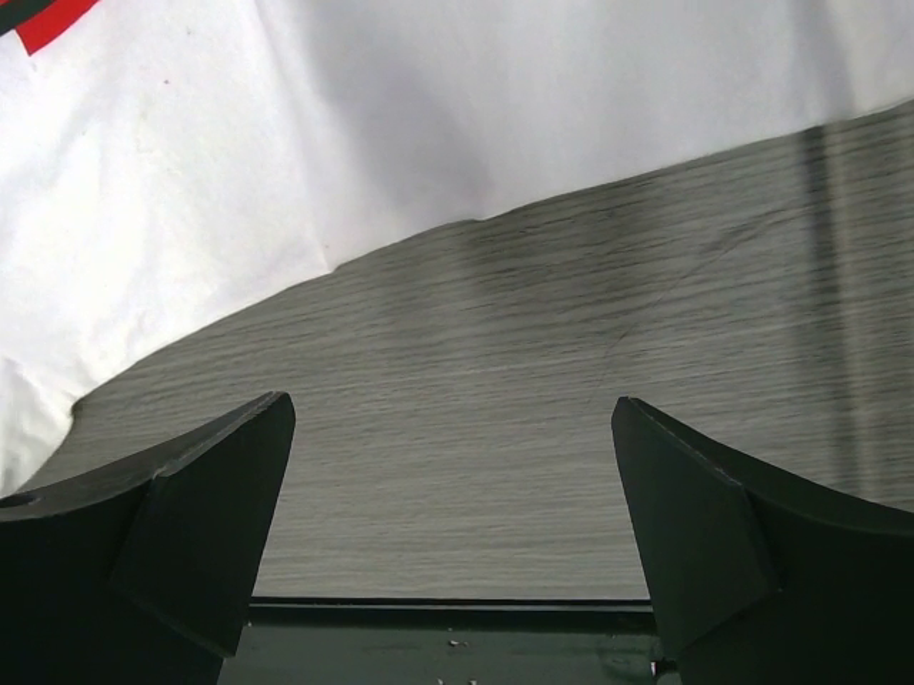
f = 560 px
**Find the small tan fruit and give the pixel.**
No small tan fruit in view, so I can't say.

